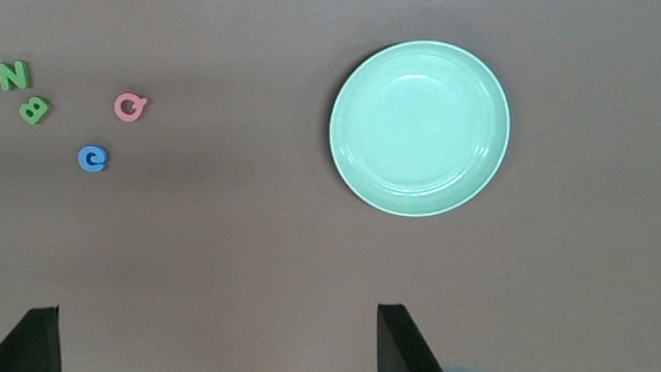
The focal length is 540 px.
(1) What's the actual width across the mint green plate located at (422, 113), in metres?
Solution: Approximately 0.197 metres.
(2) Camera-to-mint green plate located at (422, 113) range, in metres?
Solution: The mint green plate located at (422, 113) sits about 0.611 metres away.
